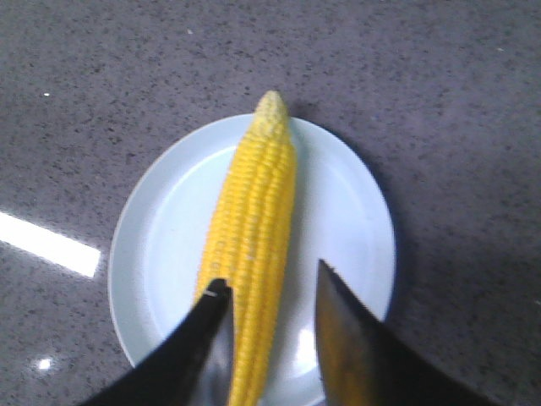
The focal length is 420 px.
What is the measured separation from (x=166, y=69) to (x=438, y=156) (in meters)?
0.210

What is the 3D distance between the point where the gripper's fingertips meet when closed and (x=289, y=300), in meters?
0.132

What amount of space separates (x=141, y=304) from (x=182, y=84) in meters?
0.162

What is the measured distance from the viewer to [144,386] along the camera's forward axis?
67 mm

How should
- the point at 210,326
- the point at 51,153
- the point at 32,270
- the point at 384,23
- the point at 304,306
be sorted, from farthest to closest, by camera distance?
the point at 51,153 → the point at 32,270 → the point at 384,23 → the point at 304,306 → the point at 210,326

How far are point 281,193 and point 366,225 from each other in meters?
0.051

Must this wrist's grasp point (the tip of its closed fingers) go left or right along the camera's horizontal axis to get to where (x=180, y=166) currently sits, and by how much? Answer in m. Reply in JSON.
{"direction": "left", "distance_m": 0.063}

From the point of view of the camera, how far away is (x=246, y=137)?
0.233 meters

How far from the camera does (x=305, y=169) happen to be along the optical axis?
0.844 ft

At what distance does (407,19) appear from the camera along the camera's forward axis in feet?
0.867

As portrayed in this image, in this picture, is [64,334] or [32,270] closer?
[64,334]

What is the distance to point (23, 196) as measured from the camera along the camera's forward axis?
1.141 ft

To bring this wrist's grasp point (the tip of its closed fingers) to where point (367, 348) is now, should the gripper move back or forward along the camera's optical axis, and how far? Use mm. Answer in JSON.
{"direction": "back", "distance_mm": 40}

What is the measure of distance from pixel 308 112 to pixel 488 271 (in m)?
0.138

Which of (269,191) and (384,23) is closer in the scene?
(269,191)

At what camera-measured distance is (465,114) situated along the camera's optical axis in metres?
0.239

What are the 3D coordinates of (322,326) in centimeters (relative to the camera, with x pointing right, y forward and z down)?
(1.3, 10.0, 3.2)

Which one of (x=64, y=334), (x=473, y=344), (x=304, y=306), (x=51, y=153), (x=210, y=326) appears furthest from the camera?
(x=51, y=153)

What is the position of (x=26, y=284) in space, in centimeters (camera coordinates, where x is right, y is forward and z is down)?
(-18.7, 32.5, 7.1)

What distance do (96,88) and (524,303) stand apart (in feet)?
1.095

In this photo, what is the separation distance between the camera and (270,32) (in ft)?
0.979

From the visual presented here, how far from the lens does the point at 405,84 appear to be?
0.836ft

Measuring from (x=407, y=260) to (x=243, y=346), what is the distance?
101mm

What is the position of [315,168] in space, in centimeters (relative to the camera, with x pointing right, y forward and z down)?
(2.9, 25.3, -1.5)

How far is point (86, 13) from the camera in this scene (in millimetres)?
373

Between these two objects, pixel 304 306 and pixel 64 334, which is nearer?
pixel 304 306

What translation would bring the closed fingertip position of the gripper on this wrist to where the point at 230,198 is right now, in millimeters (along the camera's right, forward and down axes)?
(-23, 109, -29)
